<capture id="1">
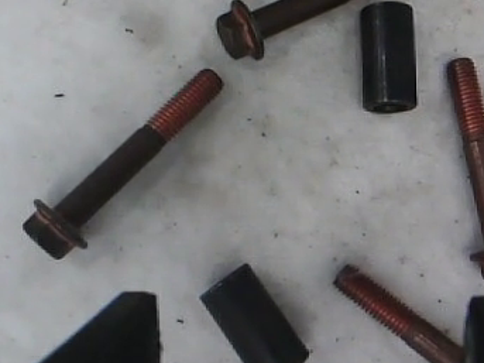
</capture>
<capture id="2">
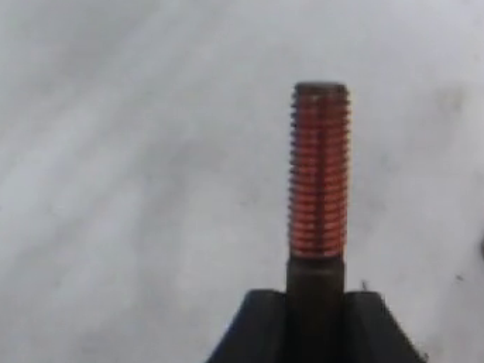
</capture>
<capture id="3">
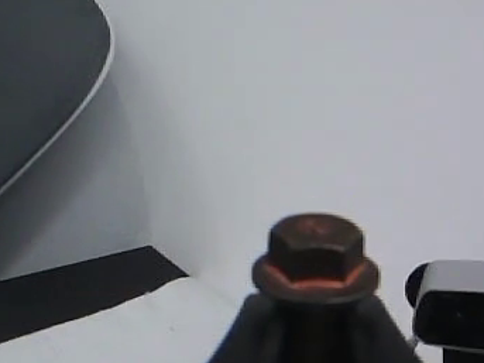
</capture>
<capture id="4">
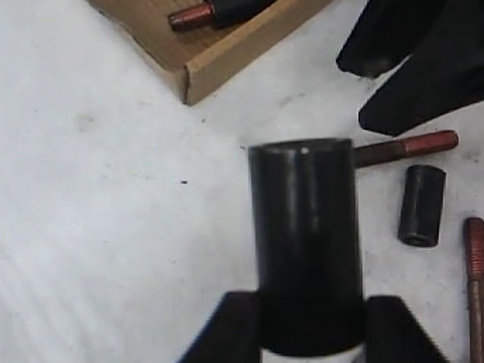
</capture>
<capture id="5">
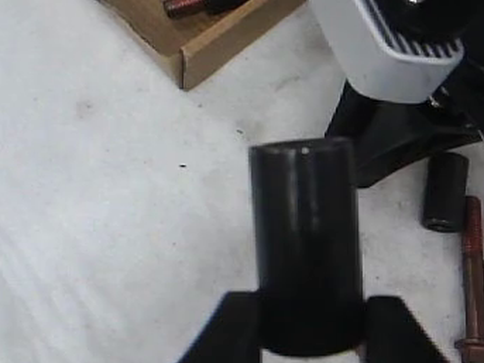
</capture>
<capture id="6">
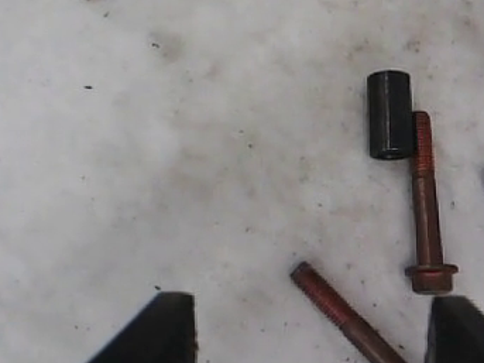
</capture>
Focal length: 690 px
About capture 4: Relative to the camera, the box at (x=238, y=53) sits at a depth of 30 cm.
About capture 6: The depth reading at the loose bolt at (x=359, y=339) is 25 cm.
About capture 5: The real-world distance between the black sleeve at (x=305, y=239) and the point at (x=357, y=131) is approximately 18 cm.
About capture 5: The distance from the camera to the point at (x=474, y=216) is 30 cm.
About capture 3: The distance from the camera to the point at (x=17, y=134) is 73 cm.
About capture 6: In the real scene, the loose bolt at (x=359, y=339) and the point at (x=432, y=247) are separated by 4 cm, point to point.
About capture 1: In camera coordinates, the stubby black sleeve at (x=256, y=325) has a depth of 20 cm.
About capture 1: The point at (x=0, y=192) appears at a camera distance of 22 cm.
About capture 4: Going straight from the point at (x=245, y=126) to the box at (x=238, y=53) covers 4 cm.
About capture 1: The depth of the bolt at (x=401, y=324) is 21 cm.
